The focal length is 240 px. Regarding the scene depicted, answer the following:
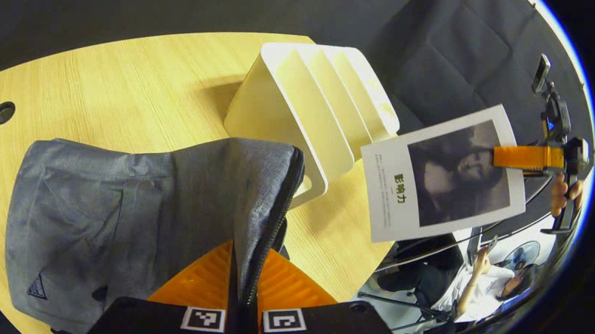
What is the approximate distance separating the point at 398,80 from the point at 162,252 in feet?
4.173

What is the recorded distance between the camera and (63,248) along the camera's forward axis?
16.8 cm

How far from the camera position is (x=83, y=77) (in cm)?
28.5

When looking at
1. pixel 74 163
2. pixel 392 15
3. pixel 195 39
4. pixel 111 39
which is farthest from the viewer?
pixel 392 15

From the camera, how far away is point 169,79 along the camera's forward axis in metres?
0.402

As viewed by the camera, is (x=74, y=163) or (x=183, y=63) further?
(x=183, y=63)

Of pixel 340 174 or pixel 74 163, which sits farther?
pixel 340 174

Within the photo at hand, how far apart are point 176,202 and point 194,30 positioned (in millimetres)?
518

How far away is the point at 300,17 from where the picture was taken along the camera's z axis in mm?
672

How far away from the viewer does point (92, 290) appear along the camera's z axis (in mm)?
171

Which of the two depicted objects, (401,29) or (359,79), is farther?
(401,29)

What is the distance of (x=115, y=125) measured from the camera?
305 mm

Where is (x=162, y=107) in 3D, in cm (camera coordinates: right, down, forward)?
(-24.5, -12.5, 37.1)

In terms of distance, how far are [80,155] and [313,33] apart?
95.0 cm

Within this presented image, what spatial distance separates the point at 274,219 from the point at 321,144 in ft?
0.977

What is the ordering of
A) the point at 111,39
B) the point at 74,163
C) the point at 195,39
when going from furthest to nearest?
the point at 195,39, the point at 111,39, the point at 74,163

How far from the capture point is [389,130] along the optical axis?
0.515 metres

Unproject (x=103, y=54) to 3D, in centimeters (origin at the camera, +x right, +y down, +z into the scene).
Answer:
(-40.1, -27.8, 32.4)

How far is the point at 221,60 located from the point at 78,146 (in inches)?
16.03

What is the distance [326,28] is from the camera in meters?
0.842

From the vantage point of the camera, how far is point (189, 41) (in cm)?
47.8

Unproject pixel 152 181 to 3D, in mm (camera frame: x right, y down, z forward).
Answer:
(-198, 26, 282)

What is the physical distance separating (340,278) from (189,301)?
0.447m
